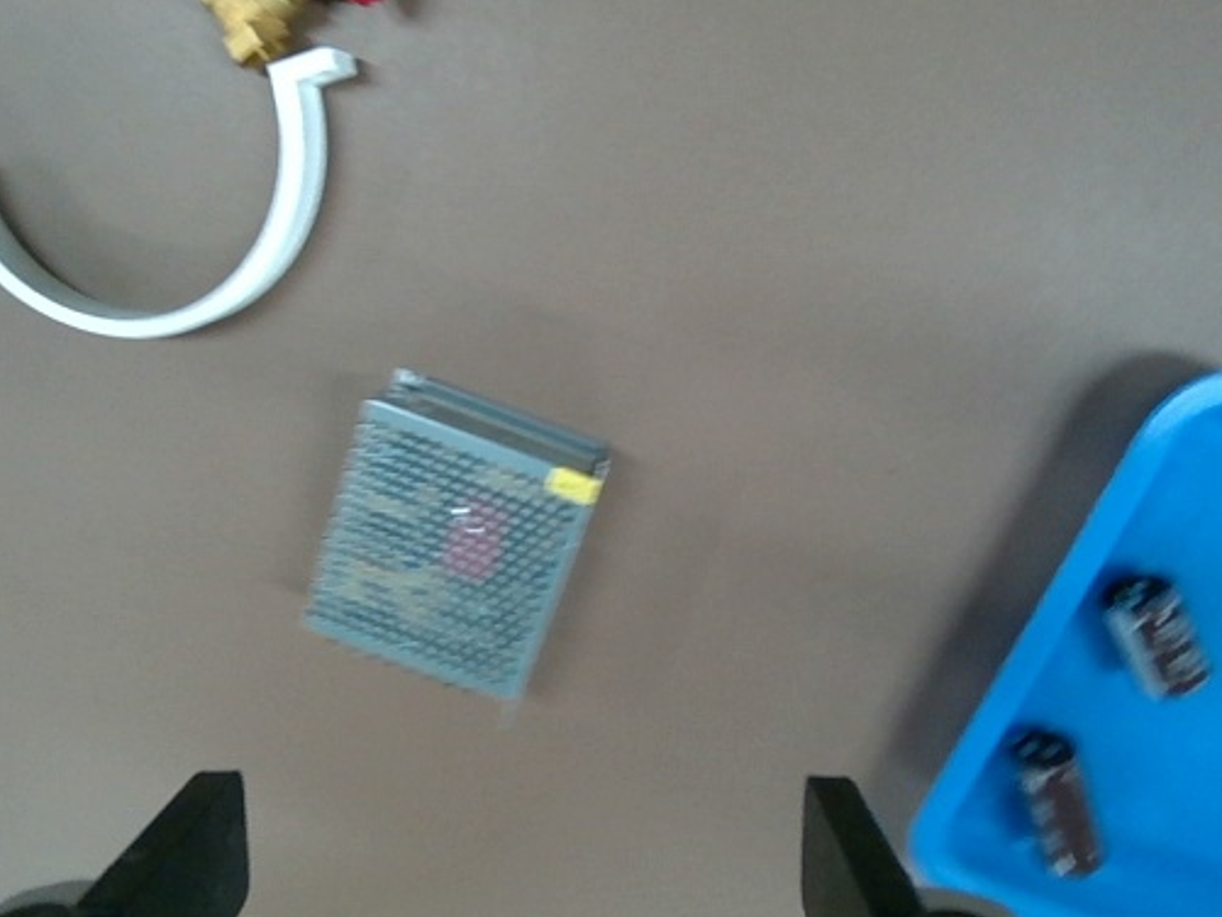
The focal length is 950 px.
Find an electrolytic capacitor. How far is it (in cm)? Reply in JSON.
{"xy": [1054, 793], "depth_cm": 41.4}
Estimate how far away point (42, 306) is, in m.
0.395
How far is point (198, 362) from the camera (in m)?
0.421
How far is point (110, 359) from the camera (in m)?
0.424
